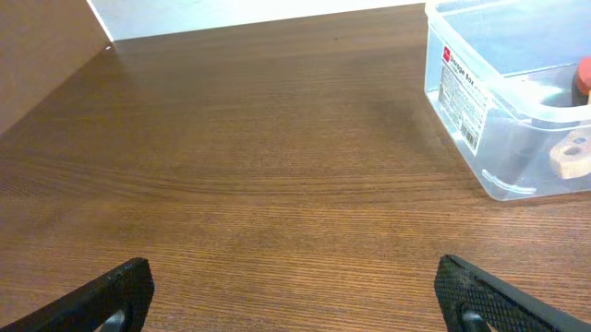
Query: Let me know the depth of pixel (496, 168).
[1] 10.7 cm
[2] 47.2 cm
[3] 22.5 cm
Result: 3
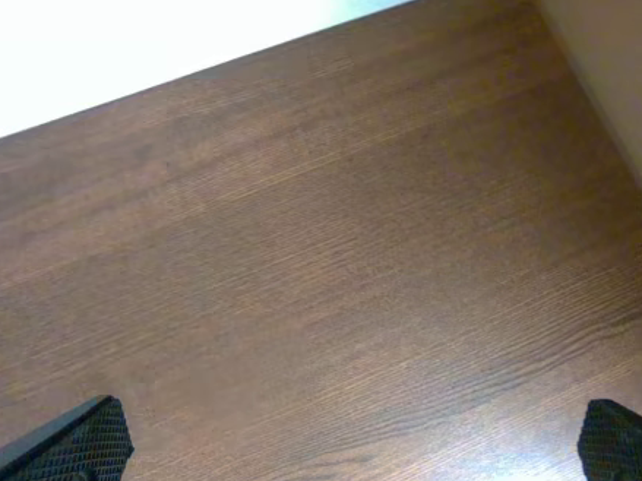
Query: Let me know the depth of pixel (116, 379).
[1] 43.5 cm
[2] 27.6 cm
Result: 1
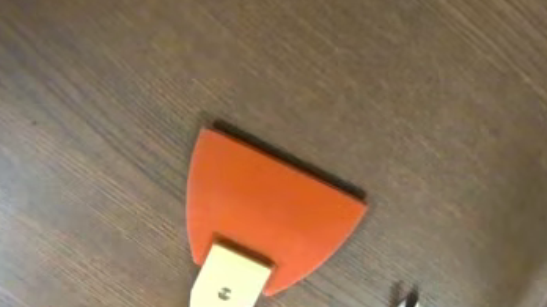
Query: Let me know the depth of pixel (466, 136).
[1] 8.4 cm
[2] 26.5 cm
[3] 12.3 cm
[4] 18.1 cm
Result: 2
